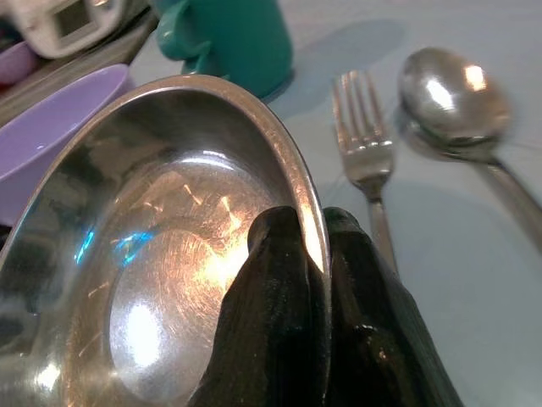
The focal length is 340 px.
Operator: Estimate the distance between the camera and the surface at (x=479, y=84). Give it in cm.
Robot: about 14.0 cm
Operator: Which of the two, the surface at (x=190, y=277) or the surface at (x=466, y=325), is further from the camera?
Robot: the surface at (x=190, y=277)
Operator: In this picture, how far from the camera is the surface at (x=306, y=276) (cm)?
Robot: about 6.6 cm
